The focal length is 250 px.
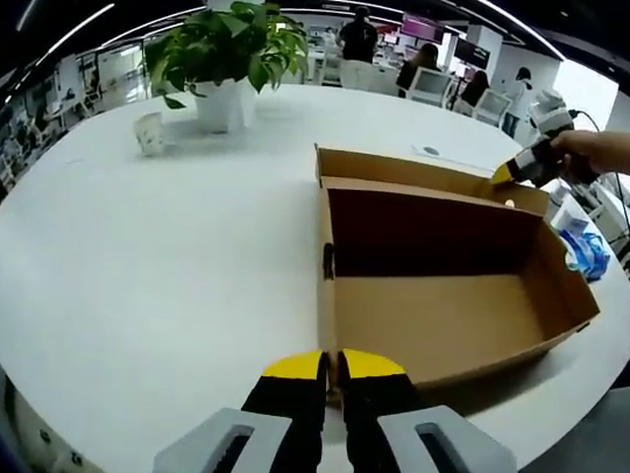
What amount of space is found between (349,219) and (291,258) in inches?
3.27

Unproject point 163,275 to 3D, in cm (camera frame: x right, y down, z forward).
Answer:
(-16.9, 4.2, 23.4)

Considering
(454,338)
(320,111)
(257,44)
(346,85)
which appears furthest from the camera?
(346,85)

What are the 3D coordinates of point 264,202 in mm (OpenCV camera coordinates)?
(-68, -46, 326)

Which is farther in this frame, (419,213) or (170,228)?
(170,228)

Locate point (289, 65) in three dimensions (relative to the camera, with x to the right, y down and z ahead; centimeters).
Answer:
(-6.5, -38.3, 45.6)

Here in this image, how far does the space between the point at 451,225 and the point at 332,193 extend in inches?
4.91

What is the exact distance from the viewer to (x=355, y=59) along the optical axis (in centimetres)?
222.2

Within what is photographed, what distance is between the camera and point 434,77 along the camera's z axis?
194.8 cm

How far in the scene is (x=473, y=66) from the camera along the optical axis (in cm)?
250.0

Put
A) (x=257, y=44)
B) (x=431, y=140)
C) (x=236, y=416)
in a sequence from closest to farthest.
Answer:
(x=236, y=416), (x=257, y=44), (x=431, y=140)

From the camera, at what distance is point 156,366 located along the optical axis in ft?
0.543

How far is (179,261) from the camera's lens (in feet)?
0.815

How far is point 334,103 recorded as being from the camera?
0.711 metres

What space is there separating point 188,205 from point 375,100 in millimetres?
783

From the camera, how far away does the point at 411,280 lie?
0.235 m

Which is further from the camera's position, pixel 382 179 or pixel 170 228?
pixel 382 179

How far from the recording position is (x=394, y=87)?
254.7 cm

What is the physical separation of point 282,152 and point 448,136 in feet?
1.668

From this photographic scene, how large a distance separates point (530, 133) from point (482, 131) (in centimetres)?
388.6

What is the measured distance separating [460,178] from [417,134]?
295mm

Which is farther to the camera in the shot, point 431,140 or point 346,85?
point 346,85

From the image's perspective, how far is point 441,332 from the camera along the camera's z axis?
0.634 ft
